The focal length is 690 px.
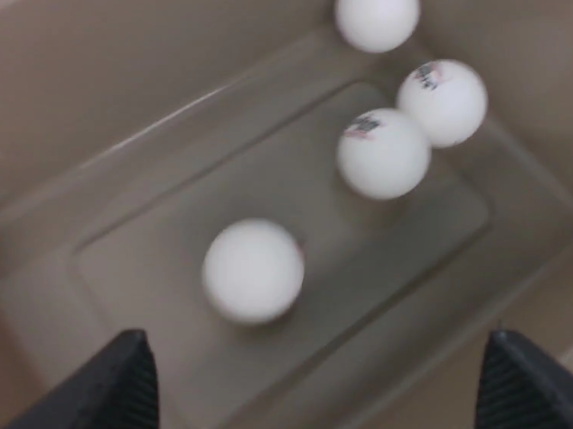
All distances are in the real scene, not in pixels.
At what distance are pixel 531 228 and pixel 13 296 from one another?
23.0cm

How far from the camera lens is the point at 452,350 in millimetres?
291

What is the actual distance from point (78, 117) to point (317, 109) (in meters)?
0.11

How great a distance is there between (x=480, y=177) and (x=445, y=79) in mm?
54

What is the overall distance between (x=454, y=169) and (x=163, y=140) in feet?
0.45

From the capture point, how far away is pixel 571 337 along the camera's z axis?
211 mm

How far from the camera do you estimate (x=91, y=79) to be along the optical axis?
28.1cm

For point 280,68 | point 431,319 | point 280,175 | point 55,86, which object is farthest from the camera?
point 280,68

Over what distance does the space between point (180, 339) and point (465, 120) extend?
0.16 m

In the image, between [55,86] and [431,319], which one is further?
[431,319]

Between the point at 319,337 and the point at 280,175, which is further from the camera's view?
the point at 280,175

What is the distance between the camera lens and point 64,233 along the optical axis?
0.988ft

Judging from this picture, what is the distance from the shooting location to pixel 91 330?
286mm

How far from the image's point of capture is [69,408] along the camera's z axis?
0.294ft

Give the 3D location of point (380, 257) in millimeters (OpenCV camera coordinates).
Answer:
(42, 19, 307)

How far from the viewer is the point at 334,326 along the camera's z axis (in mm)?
293

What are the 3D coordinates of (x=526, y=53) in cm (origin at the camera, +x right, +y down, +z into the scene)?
(10.8, -7.3, 30.9)

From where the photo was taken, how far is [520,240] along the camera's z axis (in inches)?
12.43

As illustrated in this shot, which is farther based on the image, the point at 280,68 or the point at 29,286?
the point at 280,68

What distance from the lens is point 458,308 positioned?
11.81 inches

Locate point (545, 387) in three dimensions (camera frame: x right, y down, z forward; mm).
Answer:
(35, 23, 93)

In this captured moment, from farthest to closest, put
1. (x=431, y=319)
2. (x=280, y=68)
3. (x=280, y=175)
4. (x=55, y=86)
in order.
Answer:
(x=280, y=68) > (x=280, y=175) > (x=431, y=319) > (x=55, y=86)

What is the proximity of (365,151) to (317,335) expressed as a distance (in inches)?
3.18
